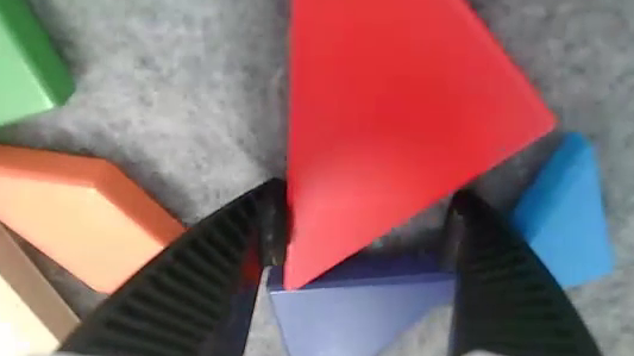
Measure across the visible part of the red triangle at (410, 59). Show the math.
Actual size ≈ 3.7 cm
Edge pixels: (290, 57), (510, 61)
Size in the image = sqrt((510 - 290)^2 + (61 - 57)^2) = 220 px
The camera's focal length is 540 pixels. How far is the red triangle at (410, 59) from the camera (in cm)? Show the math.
Depth = focal length * actual size / size in the image = 540 * 3.7 / 220 = 9.1 cm
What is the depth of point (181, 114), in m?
0.107
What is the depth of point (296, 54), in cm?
9.3
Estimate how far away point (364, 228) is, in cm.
11.4
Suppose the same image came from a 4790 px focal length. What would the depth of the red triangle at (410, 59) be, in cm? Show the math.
Depth = focal length * actual size / size in the image = 4790 * 3.7 / 220 = 80.6 cm
